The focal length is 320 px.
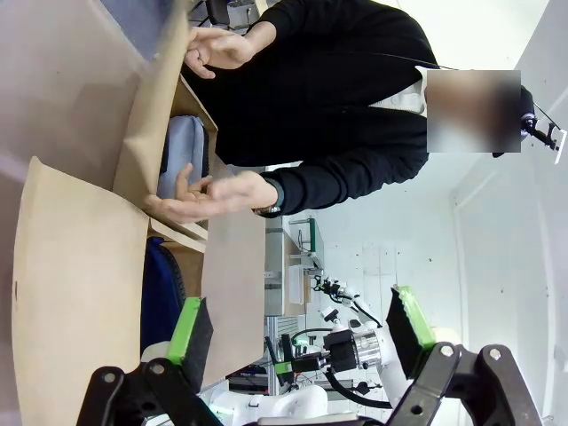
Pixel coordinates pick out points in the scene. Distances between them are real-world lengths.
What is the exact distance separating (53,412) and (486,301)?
3122mm

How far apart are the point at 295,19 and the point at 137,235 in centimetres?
52.7

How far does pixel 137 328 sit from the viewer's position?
1.157ft

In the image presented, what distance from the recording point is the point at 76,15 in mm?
330

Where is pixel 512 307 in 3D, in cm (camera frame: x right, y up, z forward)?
(180.2, -70.7, 201.7)

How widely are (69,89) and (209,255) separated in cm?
51.8

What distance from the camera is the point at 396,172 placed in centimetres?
72.1

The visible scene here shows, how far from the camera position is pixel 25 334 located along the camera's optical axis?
0.18 metres

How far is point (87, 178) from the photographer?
389mm

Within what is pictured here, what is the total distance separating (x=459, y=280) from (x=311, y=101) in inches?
121.72

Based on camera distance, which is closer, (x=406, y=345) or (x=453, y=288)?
(x=406, y=345)

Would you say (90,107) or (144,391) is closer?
(144,391)

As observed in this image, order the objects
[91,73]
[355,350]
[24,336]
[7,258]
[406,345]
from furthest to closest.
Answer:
[355,350]
[91,73]
[7,258]
[24,336]
[406,345]

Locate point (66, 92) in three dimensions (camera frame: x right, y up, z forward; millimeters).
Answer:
(-291, 167, 338)

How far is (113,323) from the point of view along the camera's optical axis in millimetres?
307

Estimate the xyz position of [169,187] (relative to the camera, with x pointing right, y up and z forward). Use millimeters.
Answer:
(-183, 48, 495)

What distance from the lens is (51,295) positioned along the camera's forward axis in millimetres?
223

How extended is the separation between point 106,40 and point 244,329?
868mm

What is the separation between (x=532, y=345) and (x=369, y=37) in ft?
7.54

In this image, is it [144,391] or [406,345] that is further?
[406,345]

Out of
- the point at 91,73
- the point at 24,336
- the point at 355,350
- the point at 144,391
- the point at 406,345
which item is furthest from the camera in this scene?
the point at 355,350

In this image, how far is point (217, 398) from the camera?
38.63 inches

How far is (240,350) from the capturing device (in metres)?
0.92
